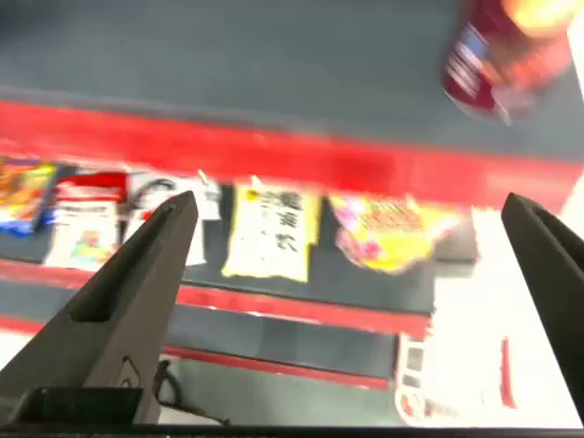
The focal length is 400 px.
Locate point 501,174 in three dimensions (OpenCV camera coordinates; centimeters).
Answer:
(12.5, -2.7, 23.2)

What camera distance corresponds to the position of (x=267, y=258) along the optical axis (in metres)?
0.631

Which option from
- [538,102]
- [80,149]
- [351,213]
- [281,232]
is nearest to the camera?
[538,102]

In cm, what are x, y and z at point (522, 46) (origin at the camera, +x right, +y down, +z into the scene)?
(11.8, -8.8, 19.6)

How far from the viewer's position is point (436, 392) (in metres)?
0.957

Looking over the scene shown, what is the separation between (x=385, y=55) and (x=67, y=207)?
60.5 centimetres

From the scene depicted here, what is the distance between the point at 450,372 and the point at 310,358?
1.167 feet

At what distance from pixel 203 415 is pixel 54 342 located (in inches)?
43.76

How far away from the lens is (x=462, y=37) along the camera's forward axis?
8.76 inches

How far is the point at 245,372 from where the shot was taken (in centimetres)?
108.6

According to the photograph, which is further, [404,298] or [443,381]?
[443,381]

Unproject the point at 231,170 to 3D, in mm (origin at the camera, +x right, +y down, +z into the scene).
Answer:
(-39, -31, 265)

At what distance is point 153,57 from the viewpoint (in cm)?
28.2

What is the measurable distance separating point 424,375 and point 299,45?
3.034ft

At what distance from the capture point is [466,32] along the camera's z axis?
0.219 meters

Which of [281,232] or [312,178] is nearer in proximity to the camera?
[312,178]

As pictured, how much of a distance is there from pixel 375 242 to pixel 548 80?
14.51 inches

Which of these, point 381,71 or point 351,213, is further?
point 351,213

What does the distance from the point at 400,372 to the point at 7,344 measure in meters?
1.006

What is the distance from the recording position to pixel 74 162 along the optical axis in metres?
0.287

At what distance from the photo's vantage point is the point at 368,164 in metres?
0.245

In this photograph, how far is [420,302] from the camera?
60.9 cm

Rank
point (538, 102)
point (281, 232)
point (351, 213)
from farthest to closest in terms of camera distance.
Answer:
1. point (281, 232)
2. point (351, 213)
3. point (538, 102)
